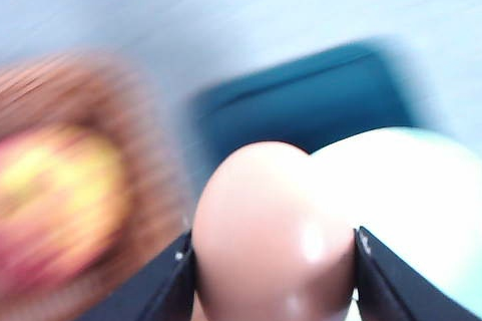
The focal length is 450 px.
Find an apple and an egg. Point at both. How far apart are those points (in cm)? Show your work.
Apple: at (38, 204), depth ≈ 20.4 cm
Egg: at (274, 241), depth ≈ 10.2 cm
Offset in the image plane ≈ 10.6 cm
Depth offset = 20.4 - 10.2 = 10.2 cm
Straight-line distance = √(offset in the image plane² + depth offset²) = √(10.6² + 10.2²) = 14.7 cm
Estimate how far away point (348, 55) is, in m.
0.355
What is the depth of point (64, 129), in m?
0.241
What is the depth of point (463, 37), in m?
0.387
